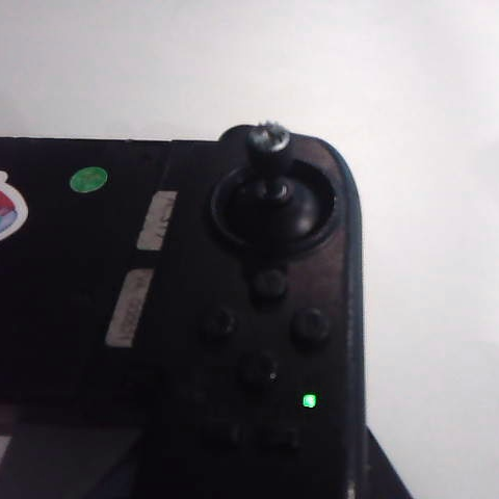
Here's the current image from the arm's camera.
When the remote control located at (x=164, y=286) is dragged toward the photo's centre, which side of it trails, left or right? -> left
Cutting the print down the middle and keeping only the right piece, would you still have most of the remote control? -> no
